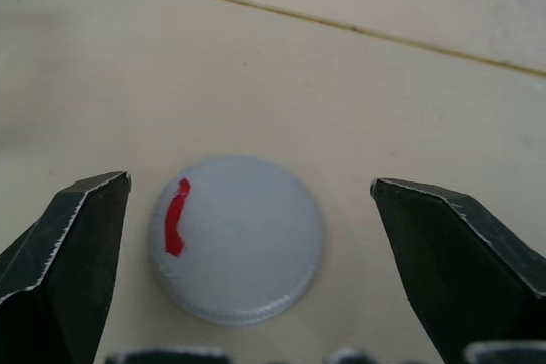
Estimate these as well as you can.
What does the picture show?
A round, pale grey object with a small red strip on it sits on a cream-coloured surface between two dark gripper fingers.
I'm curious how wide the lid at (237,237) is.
0.052 meters
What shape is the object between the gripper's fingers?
It is round, like a disc.
